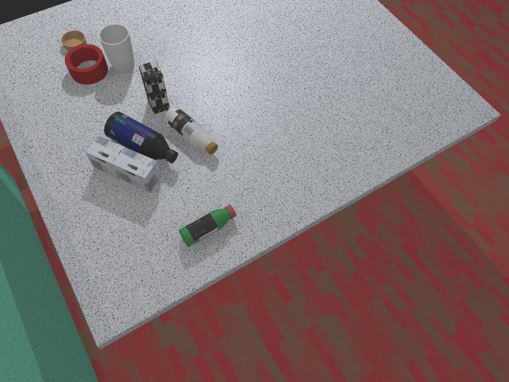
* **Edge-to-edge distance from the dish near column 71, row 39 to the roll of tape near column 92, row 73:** 1 inch
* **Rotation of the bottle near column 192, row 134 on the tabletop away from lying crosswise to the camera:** 43°
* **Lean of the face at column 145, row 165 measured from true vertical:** 90°
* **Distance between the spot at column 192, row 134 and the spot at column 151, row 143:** 4 inches
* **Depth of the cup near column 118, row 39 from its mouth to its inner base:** 4 inches
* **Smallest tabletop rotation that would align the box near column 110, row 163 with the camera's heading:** 69°
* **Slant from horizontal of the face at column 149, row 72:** 0°
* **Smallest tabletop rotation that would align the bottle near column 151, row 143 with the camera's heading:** 63°
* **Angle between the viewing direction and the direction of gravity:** 28°
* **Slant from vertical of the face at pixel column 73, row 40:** 88°
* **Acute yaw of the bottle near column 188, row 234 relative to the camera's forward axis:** 53°
